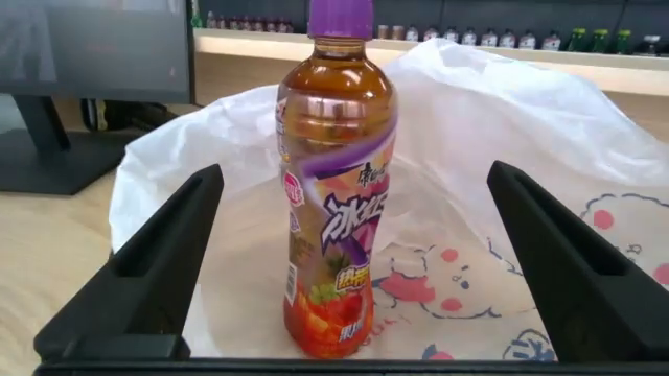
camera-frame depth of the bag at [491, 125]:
8.6 in
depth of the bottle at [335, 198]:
6.8 in
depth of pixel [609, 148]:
7.4 in
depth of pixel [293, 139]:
6.7 in
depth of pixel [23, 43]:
16.6 in
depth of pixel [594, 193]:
8.3 in
